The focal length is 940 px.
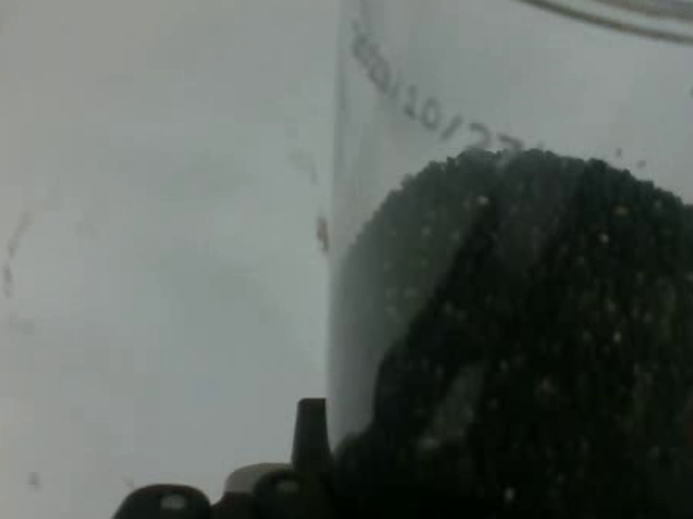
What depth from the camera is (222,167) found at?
374 mm

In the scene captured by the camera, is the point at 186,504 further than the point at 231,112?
No

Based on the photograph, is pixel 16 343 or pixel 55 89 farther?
pixel 55 89

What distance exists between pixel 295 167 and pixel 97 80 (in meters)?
0.095

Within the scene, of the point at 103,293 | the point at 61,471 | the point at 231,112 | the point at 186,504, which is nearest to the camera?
the point at 186,504

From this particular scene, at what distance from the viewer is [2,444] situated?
0.292m

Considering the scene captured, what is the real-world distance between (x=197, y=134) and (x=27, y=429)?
142 mm

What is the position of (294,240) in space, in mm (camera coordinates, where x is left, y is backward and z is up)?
(20, -353, 7)

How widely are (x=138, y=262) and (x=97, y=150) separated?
0.198 feet

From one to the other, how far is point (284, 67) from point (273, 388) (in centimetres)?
15.7

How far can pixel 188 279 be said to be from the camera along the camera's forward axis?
1.109 ft

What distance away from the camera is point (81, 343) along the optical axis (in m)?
0.318

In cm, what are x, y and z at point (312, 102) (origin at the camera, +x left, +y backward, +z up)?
(1.4, -39.7, 6.6)

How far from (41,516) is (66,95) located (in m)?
0.185

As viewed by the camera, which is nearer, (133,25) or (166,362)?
(166,362)

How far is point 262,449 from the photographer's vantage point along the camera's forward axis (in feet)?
0.975

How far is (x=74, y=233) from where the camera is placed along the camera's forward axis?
13.72 inches

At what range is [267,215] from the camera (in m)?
0.360

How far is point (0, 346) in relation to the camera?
1.032 feet

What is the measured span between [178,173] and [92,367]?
3.64 inches

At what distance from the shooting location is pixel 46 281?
13.12 inches

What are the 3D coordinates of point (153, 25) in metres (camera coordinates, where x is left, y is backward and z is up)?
(0.083, -0.408, 0.101)

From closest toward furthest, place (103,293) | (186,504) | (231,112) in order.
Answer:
(186,504), (103,293), (231,112)
